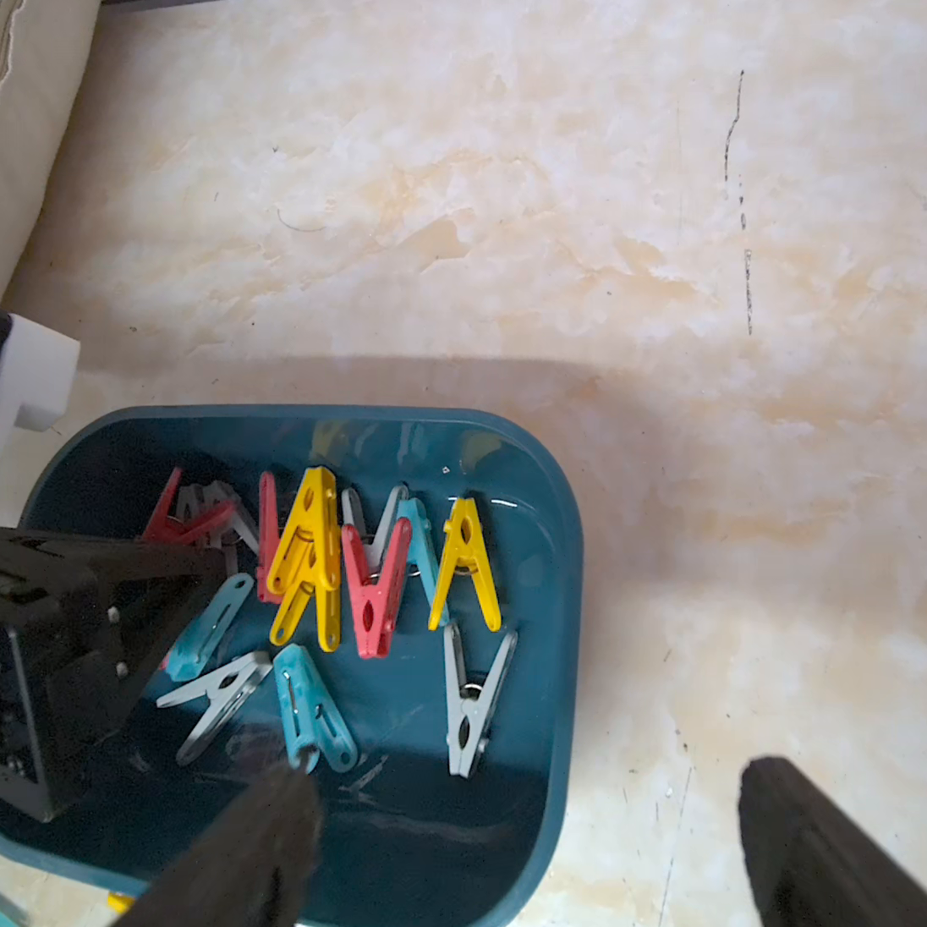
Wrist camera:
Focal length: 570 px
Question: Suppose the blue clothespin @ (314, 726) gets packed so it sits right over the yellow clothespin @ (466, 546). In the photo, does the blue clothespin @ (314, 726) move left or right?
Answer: right

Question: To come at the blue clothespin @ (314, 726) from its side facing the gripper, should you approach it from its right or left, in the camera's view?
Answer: right

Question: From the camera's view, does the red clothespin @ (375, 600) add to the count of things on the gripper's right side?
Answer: no

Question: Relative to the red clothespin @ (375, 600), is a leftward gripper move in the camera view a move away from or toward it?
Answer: toward

